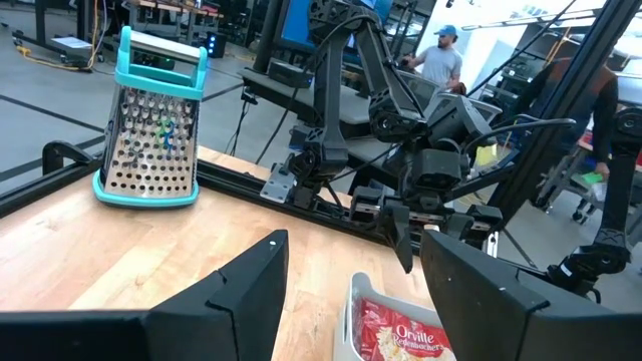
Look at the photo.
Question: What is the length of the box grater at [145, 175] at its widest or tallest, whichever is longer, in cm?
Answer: Approximately 24.9 cm

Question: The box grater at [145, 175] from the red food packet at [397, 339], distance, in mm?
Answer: Approximately 423 mm

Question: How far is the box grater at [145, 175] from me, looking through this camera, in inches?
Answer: Approximately 19.3 in

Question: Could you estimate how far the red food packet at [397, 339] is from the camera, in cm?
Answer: Approximately 38.5 cm

